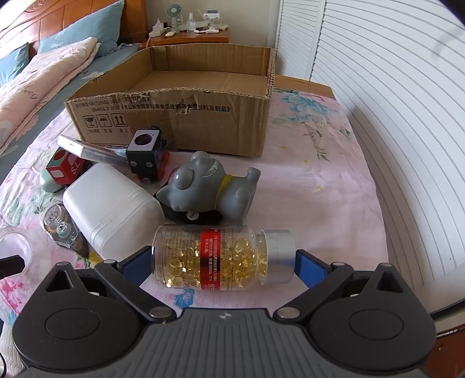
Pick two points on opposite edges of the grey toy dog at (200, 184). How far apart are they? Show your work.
Real size ≈ 6.4 cm
Opposite edges: (171, 175), (251, 201)
Size in pixels = √((251 − 171)² + (201 − 175)²) = 84 px
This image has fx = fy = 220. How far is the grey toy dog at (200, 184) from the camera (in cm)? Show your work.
Depth = focal length × real size / size in pixels = 220 × 6.4 / 84 = 16.8 cm
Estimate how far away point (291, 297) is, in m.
0.149
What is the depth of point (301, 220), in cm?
18.9
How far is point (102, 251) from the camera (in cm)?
13.4
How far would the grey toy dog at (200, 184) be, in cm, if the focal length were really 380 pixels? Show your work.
Depth = focal length × real size / size in pixels = 380 × 6.4 / 84 = 29.0 cm
